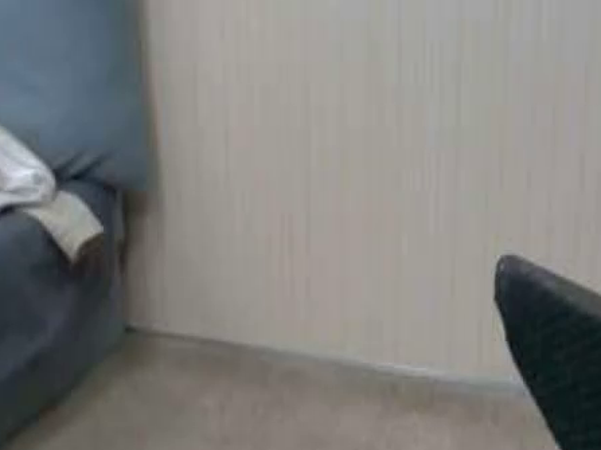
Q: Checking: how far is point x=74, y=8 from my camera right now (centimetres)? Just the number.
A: 111.5
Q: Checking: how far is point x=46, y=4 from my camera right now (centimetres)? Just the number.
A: 111.3
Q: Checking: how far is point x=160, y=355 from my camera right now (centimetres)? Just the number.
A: 126.0
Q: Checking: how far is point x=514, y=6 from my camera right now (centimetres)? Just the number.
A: 104.2
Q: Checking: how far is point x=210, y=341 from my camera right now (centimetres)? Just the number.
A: 129.7
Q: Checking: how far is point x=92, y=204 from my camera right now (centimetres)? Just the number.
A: 113.6
